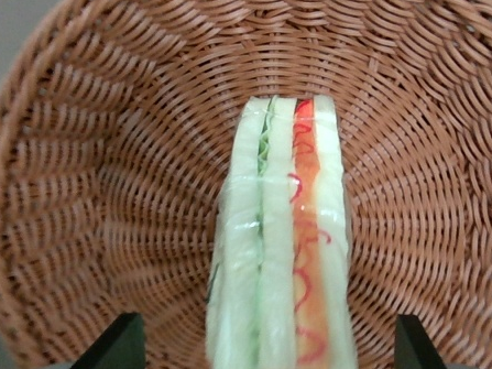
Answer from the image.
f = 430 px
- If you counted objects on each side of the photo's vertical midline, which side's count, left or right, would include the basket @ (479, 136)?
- Right
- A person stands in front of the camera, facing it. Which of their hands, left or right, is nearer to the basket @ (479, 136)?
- Left
